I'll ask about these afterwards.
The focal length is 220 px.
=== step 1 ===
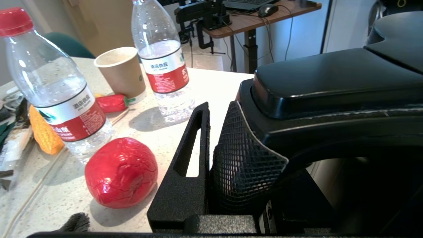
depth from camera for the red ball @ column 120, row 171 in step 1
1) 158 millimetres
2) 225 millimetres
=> 2)
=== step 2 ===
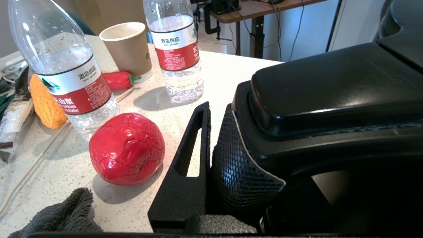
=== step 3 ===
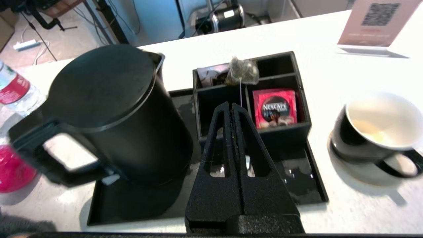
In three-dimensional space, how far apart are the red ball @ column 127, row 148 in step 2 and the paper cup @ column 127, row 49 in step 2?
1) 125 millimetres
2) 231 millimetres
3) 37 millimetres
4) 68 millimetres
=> 2)
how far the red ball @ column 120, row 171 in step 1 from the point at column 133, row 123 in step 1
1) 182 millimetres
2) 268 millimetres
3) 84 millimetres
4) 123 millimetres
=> 1)
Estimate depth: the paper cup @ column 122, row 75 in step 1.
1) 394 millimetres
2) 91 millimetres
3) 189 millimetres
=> 1)
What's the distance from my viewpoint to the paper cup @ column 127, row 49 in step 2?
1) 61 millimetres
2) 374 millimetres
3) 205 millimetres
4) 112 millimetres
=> 2)
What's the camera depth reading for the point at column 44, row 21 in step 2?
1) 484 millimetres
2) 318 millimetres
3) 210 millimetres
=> 3)
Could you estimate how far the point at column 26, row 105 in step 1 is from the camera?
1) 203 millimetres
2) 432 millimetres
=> 2)
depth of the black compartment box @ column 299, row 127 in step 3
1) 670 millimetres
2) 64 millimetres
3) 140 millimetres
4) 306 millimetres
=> 4)
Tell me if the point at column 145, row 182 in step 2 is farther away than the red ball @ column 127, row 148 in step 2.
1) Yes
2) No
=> 1)
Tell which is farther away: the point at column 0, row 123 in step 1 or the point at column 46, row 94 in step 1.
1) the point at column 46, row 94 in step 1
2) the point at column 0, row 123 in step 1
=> 2)
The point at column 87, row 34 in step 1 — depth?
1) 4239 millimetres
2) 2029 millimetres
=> 2)
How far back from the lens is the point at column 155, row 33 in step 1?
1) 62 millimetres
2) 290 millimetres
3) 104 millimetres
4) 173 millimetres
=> 2)
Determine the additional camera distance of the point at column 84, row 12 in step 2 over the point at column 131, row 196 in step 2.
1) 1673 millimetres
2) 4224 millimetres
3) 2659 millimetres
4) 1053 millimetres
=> 1)
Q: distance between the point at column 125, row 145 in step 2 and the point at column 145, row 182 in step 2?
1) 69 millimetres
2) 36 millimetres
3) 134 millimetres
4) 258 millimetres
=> 1)
